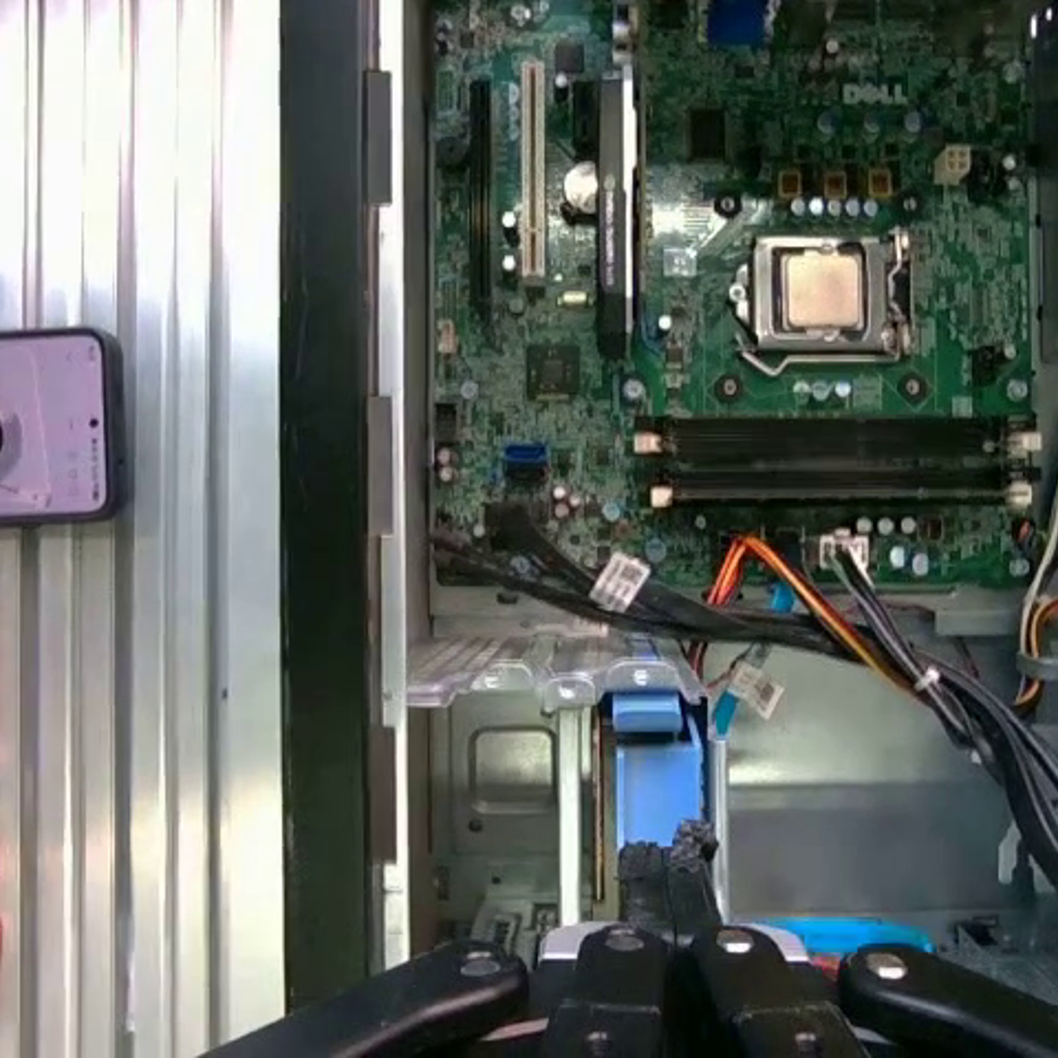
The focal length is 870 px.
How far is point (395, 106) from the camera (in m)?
0.203
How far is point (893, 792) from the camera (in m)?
0.373
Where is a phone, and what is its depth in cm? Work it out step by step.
Position in the image: (16, 430)
Endpoints: (14, 333), (14, 523)
Span in the image = 523 − 333 = 190 px
Physical span ≈ 7.8 cm
Distance from the camera = focal length × physical span ÷ span in the image = 870 × 7.8 ÷ 190 = 35.7 cm
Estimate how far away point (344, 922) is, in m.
0.194
